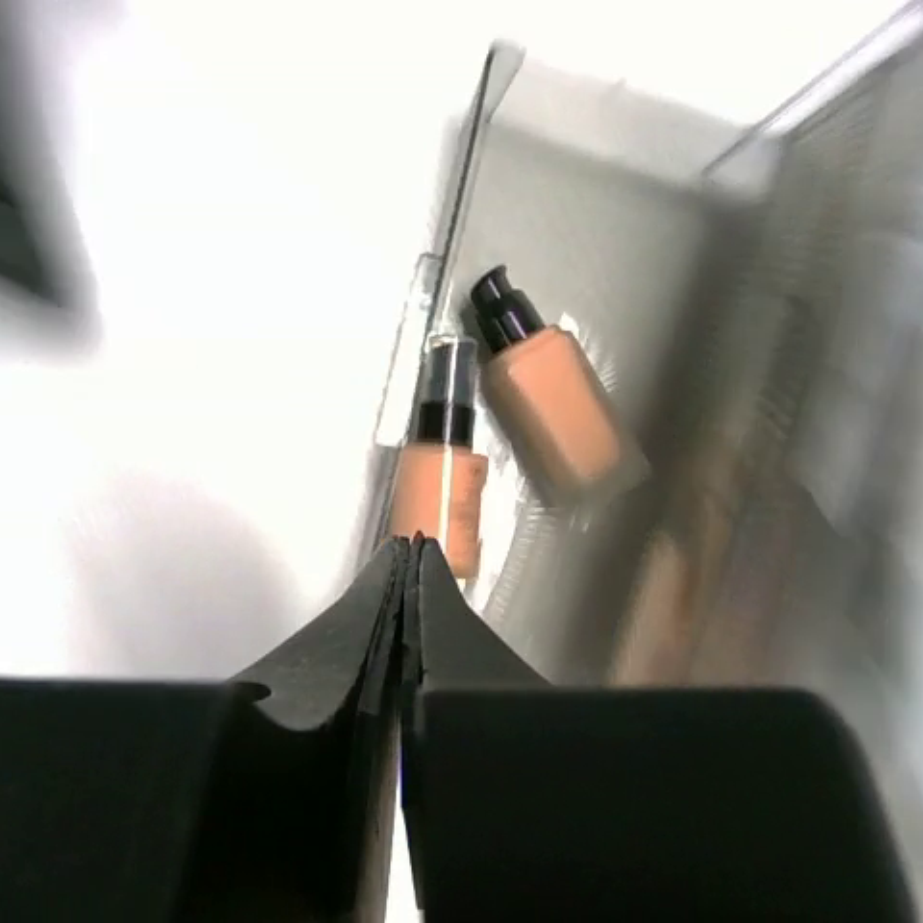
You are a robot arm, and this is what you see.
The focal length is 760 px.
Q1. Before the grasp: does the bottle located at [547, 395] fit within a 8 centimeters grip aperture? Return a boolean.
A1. true

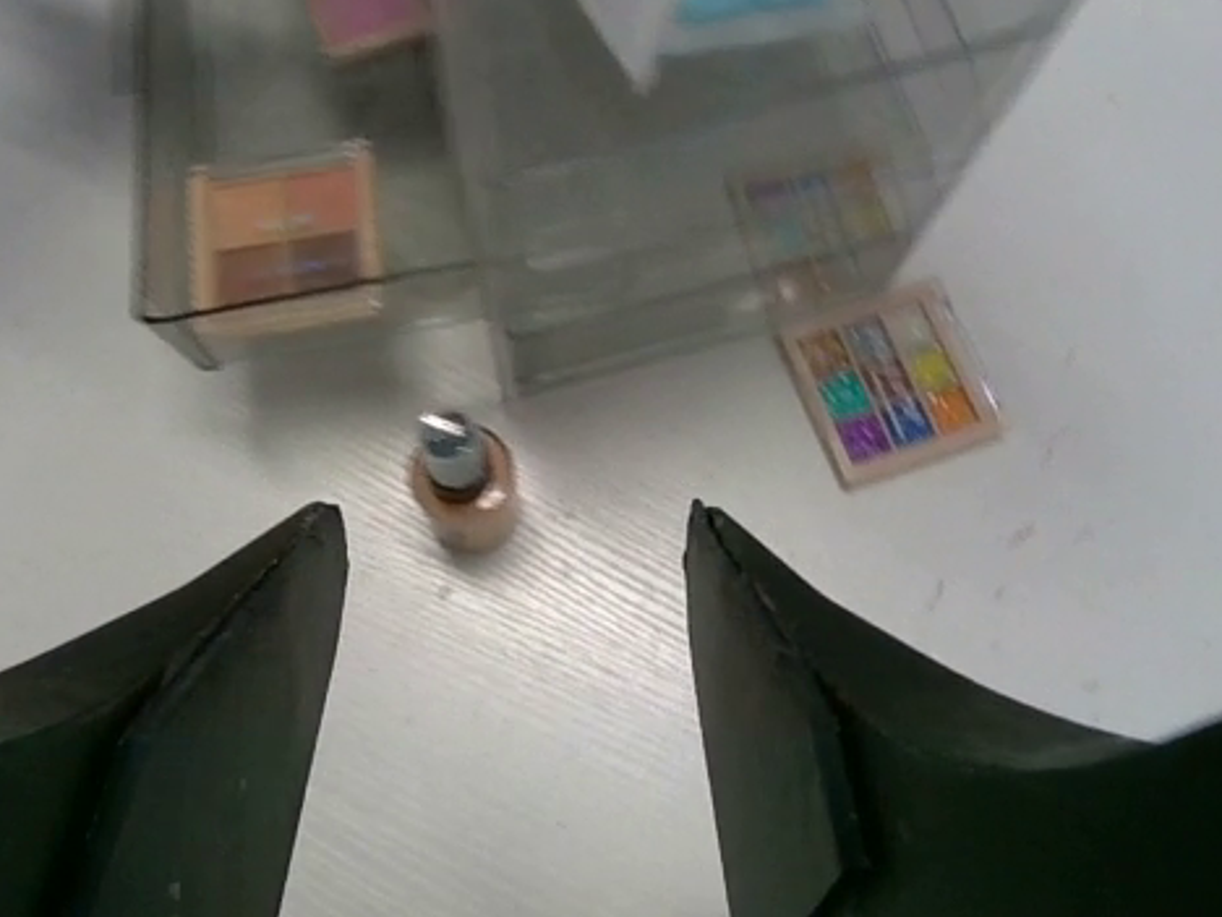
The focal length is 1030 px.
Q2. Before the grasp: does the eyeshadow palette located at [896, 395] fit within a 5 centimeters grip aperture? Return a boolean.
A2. false

